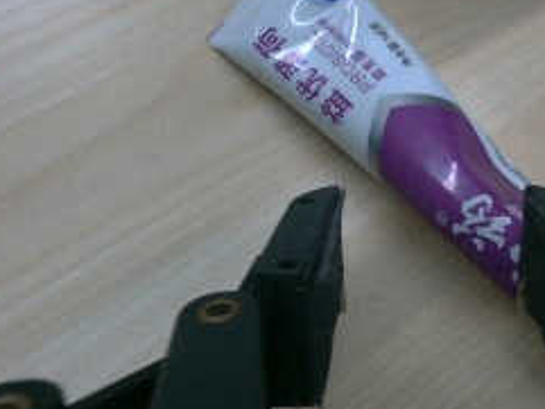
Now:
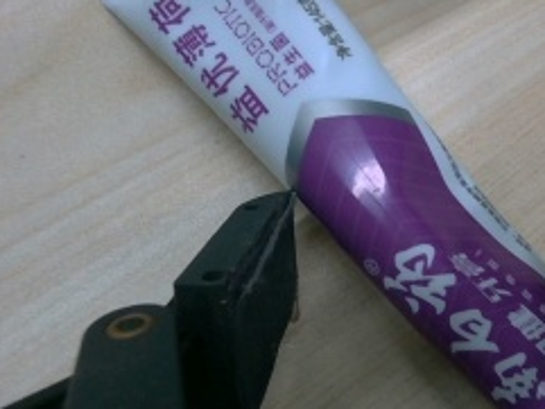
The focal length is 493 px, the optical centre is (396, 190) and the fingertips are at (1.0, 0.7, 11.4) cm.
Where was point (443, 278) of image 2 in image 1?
[502, 219]
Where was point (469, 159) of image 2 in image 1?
[506, 153]
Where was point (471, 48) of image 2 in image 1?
[499, 69]
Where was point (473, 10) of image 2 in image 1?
[498, 41]
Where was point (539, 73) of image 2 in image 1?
out of view
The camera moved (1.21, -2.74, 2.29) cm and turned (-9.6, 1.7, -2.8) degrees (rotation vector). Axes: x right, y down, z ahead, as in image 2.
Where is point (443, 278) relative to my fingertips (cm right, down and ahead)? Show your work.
In image 1: (502, 219)
Lens distortion: small
Without the rotation = (502, 219) rotated by (9.6, -1.7, 2.8) degrees = (488, 141)
Disparity in y = 141 - 278 = -137 px
Pixels from centre = 141 - 190 = -49 px
Depth = (focal length · move down - pixels from centre · move ahead) / disparity = (493 · (-2.74) - (-49) · 2.29) / (-137) = (-1350.82 - (-112.21)) / (-137) = -1238.61 / (-137) = 9.0 cm
Right of the camera = (x - centre x) · depth / focal length = (443 - 396) · 9.0 / 493 = 0.9 cm
Down from the camera = (y - centre y) · depth / focal length = (278 - 190) · 9.0 / 493 = 1.6 cm
From the fingertips = (right, down, depth) - fingertips = (0.9, 1.6, 9.0) - (1.0, 0.7, 11.4) = (-0.1, 0.9, -2.4) cm
Between the fingers? yes
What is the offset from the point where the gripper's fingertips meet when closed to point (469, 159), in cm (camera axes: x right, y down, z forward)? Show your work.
In image 1: (506, 153)
Lens distortion: small
Without the rotation = (506, 153) rotated by (9.6, -1.7, 2.8) degrees = (497, 74)
Disparity in y = 74 - 159 = -85 px
Pixels from centre = 74 - 190 = -116 px
Depth = (focal length · move down - pixels from centre · move ahead) / disparity = (493 · (-2.74) - (-116) · 2.29) / (-85) = (-1350.82 - (-265.64)) / (-85) = -1085.18 / (-85) = 12.8 cm
Right of the camera = (x - centre x) · depth / focal length = (469 - 396) · 12.8 / 493 = 1.9 cm
Down from the camera = (y - centre y) · depth / focal length = (159 - 190) · 12.8 / 493 = -0.8 cm
From the fingertips = (right, down, depth) - fingertips = (1.9, -0.8, 12.8) - (1.0, 0.7, 11.4) = (0.9, -1.5, 1.4) cm
Between the fingers? no
